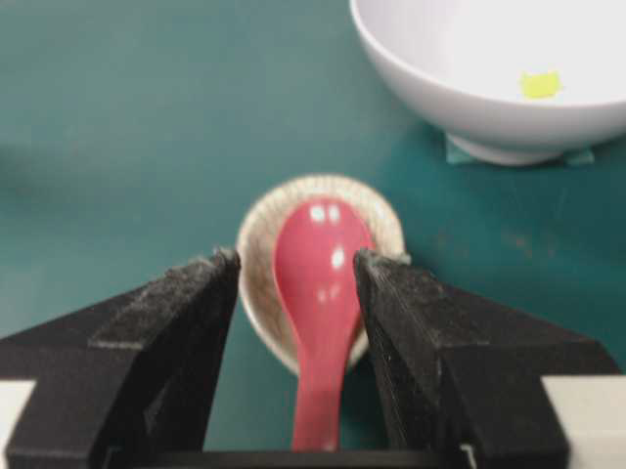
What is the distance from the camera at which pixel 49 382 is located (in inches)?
3.16

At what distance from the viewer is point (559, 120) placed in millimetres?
224

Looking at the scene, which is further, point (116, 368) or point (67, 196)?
point (67, 196)

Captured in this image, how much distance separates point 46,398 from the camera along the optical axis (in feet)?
0.254

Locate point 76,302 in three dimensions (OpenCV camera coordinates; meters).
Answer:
(-0.095, 0.024, 0.261)

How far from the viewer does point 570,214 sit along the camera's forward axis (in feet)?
0.898

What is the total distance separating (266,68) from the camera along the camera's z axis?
35.9 centimetres

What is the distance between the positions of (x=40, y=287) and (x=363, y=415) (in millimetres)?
145

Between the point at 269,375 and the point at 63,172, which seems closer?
the point at 269,375

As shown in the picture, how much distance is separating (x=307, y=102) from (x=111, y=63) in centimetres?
12.5

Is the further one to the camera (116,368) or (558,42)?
(558,42)

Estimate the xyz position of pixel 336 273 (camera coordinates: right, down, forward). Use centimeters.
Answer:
(1.1, 1.1, 24.0)

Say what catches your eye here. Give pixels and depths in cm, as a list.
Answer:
- spoon (319,292): 23.7 cm
- small speckled dish (261,230): 25.2 cm
- green table (148,117): 33.8 cm
- yellow block (539,86): 30.1 cm
- white bowl (440,88): 22.9 cm

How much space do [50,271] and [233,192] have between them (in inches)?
3.42

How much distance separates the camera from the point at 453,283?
10.02 inches

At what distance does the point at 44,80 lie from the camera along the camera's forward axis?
0.367 metres

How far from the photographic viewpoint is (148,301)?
0.364 feet
